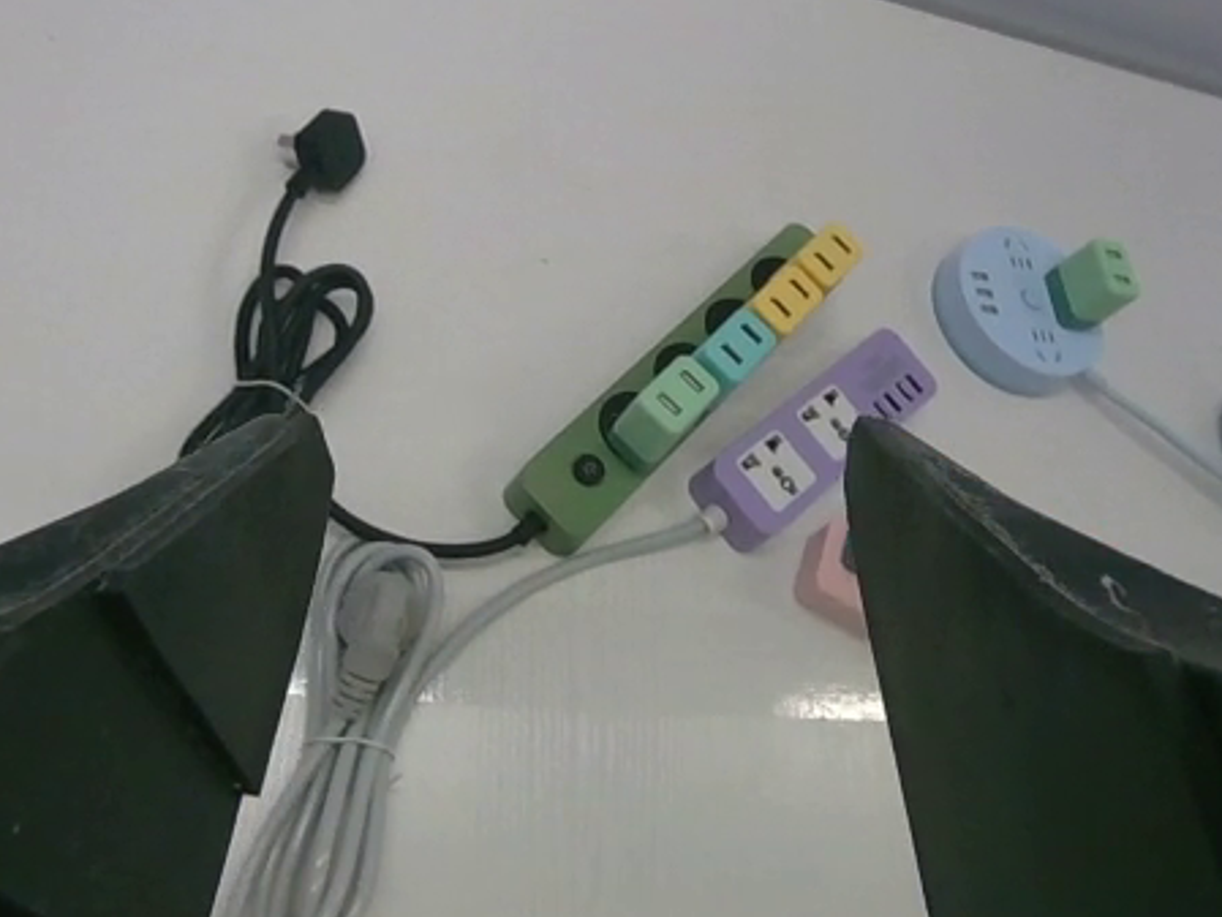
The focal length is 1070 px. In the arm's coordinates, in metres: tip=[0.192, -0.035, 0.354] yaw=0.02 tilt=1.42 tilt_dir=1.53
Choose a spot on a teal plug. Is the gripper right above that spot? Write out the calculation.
Teal plug: at (676, 398)
Going straight down, the gripper lands at: (328, 742)
Gap right in the image ≈ 0.130 m
Gap up in the image ≈ 0.148 m
Image right, in the arm's axes = (cos(yaw), sin(yaw)) = (cos(0.02), sin(0.02)) = (1.000, 0.020)
Image up, in the arm's axes = (-sin(yaw), cos(yaw)) = (-0.020, 1.000)
Move = gap right × image right + gap up × image up = 0.130 × (1.000, 0.020) + 0.148 × (-0.020, 1.000) = (0.127, 0.151) m
Goal = tip + move = (0.192, -0.035) + (0.127, 0.151) = (0.319, 0.116) m
Length of the move = √(0.127² + 0.151²) = 0.197 m
Lined up (within 0.02 m)? 0.197 ≥ 0.02, so no
